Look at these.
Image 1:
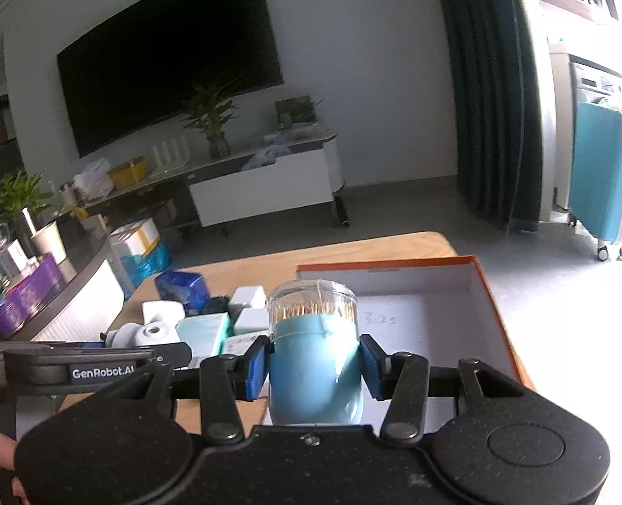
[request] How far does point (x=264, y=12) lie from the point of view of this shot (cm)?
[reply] About 116.9 cm.
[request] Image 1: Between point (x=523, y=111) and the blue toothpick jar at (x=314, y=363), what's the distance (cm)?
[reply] Best guess: 121.1 cm.
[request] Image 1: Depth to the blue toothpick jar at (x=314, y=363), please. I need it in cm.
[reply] The blue toothpick jar at (x=314, y=363) sits about 10.4 cm away.
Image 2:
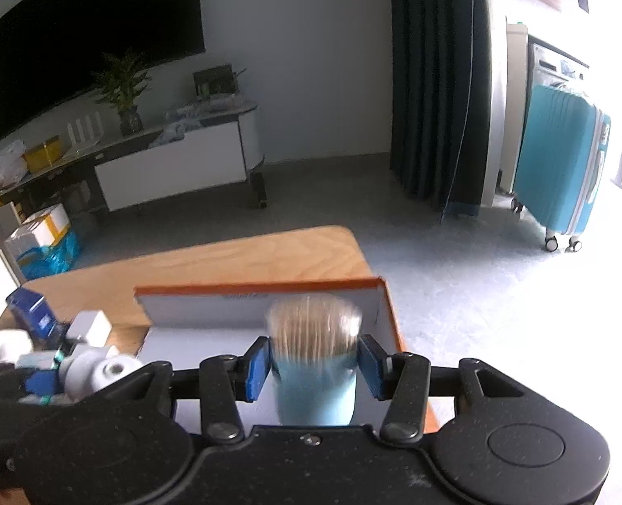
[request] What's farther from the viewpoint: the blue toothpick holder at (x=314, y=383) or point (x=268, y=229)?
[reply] I think point (x=268, y=229).
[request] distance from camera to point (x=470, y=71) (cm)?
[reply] About 76.9 cm from the camera.
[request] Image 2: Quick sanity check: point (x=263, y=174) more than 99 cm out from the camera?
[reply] Yes
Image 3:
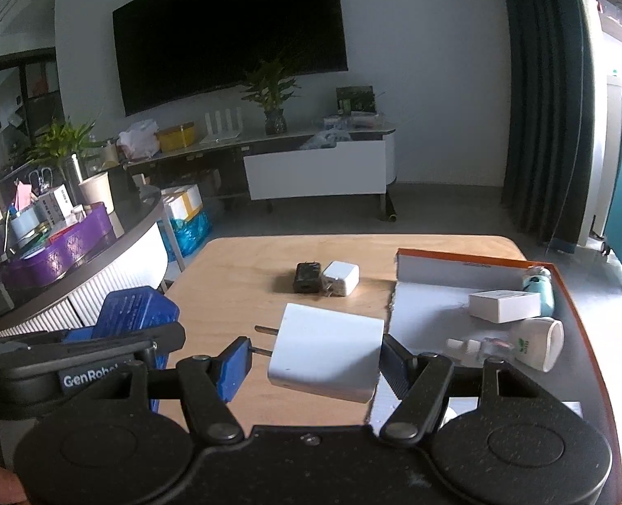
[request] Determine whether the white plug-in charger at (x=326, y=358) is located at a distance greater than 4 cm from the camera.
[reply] Yes
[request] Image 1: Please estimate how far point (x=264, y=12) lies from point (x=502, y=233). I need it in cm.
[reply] Around 153.7 cm, point to point.
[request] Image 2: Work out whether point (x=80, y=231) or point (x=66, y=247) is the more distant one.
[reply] Point (x=80, y=231) is deeper.
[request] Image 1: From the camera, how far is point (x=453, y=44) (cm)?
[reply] Roughly 109.1 cm.
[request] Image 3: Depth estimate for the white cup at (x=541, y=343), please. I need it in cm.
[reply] About 21.8 cm.
